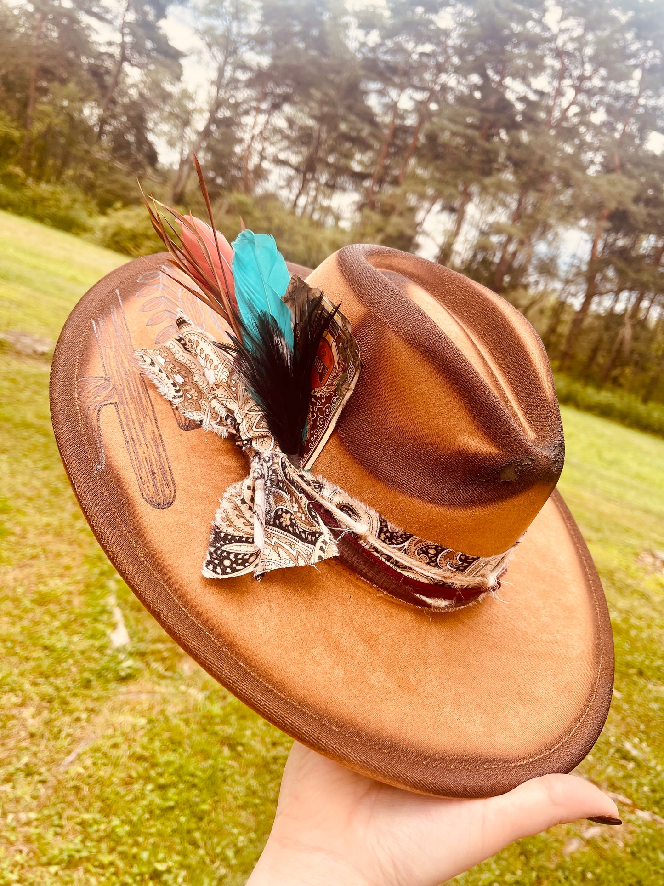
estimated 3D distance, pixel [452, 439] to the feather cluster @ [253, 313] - 5 inches
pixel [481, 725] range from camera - 15 inches
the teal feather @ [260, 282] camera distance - 15 inches
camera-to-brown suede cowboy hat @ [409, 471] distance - 14 inches
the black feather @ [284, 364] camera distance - 15 inches
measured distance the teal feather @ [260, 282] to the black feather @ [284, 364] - 2 inches
